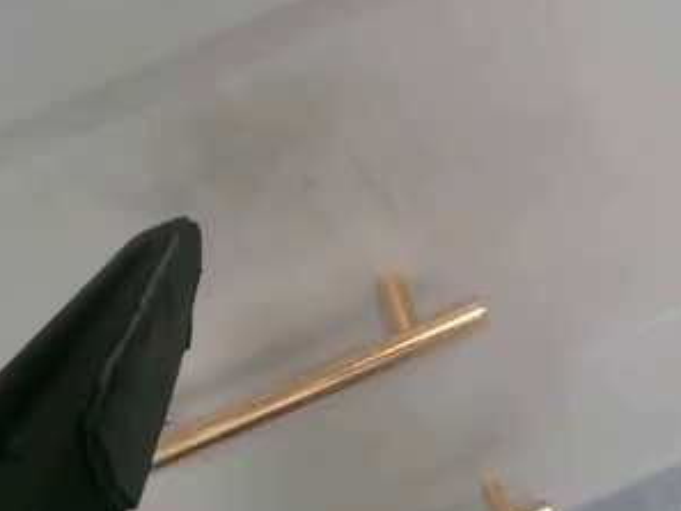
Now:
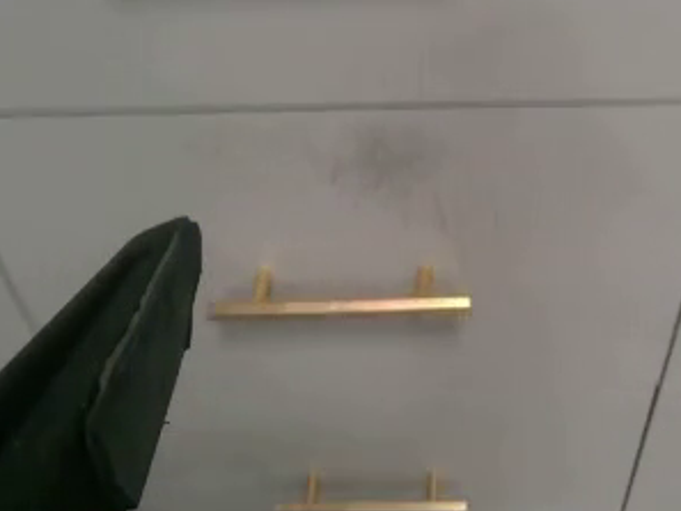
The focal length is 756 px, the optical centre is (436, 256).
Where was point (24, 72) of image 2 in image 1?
out of view
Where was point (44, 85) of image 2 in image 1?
out of view
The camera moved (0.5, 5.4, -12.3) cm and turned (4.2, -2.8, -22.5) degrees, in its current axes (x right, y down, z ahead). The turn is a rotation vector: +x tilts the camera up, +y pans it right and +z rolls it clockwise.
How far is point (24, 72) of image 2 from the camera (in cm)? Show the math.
Same point in image 1: out of view, so can't triangulate
Depth by eye ≈ 34.5 cm
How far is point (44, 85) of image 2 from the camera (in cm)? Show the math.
Same point in image 1: out of view, so can't triangulate
Depth by eye ≈ 35.1 cm
